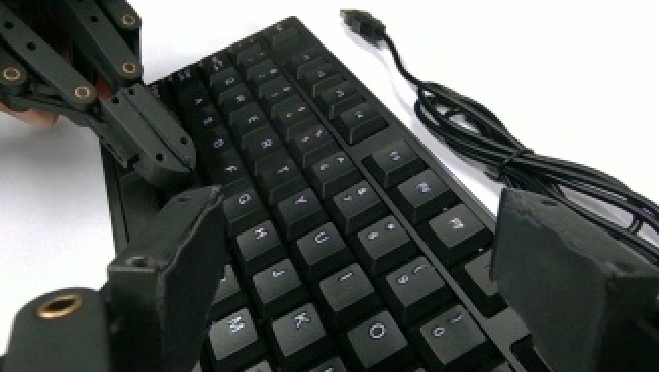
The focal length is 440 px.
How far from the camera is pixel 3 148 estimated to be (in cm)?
25.9

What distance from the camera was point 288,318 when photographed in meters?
0.14

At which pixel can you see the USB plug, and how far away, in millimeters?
[358, 23], 258 millimeters

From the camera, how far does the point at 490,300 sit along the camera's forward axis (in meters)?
0.13

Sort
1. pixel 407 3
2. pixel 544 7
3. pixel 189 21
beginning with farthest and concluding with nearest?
pixel 189 21 > pixel 407 3 > pixel 544 7

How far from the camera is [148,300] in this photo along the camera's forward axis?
62 millimetres

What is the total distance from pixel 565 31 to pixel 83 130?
0.902ft

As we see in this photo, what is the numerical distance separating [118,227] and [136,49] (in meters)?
0.08

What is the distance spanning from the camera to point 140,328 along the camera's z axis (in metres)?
0.06

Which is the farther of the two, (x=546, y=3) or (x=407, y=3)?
(x=407, y=3)

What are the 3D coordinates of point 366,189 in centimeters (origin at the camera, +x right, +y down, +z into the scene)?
(1.4, 0.1, 16.2)

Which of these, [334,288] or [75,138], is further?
[75,138]

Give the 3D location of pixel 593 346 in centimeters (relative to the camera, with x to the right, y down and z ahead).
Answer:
(3.9, 2.4, 6.7)

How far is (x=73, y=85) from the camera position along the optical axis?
16.0 centimetres

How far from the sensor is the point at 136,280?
0.204 feet

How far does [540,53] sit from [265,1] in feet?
0.63

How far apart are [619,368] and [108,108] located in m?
0.17

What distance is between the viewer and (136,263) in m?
0.06
